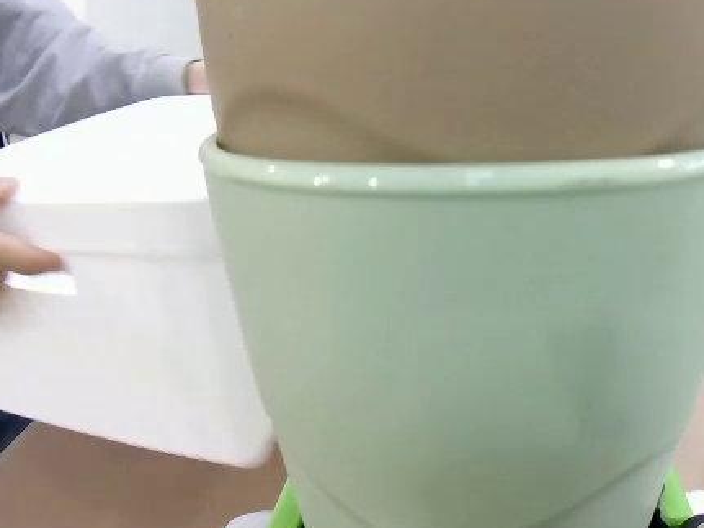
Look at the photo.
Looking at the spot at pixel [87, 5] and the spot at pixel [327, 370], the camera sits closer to the spot at pixel [327, 370].
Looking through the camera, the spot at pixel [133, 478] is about 411 mm away.
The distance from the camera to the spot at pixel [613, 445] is 67 mm.
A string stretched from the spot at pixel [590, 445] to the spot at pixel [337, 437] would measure 32 mm.
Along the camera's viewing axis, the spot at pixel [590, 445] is 66 mm out.
